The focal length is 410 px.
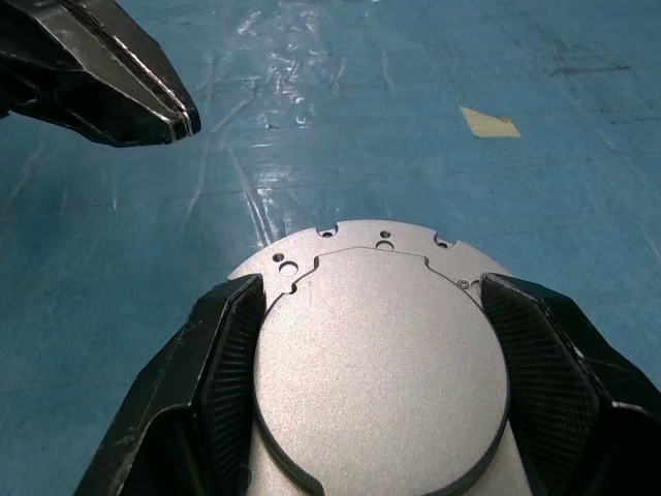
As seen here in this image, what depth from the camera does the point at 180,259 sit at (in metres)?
0.16

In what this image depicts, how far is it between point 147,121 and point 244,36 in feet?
0.76

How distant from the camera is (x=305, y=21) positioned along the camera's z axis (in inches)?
11.54

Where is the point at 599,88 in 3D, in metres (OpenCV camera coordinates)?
(0.168, -0.098, 0.244)

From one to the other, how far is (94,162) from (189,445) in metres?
0.18

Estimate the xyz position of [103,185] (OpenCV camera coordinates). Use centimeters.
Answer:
(-10.2, -2.9, 18.6)

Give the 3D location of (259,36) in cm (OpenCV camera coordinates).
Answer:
(-4.4, -14.6, 27.8)

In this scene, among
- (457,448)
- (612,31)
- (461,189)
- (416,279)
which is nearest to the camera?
(457,448)

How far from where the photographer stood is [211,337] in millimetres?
70

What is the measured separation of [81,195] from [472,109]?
206mm

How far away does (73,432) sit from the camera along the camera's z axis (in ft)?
0.40

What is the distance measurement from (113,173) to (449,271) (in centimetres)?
16.4

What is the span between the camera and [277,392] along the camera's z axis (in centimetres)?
7.8

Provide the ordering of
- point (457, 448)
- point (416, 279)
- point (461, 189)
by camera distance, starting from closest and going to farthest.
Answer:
point (457, 448) → point (416, 279) → point (461, 189)

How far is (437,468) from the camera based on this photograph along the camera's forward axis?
6.9 cm

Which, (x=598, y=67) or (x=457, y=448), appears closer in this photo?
(x=457, y=448)

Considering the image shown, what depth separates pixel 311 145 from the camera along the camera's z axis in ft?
0.68

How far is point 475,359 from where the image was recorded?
82mm

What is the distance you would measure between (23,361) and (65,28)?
11.1cm

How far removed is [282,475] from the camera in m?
0.07

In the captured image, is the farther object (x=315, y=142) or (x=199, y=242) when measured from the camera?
(x=315, y=142)

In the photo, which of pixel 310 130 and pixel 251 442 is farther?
pixel 310 130

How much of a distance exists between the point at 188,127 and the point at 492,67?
239mm
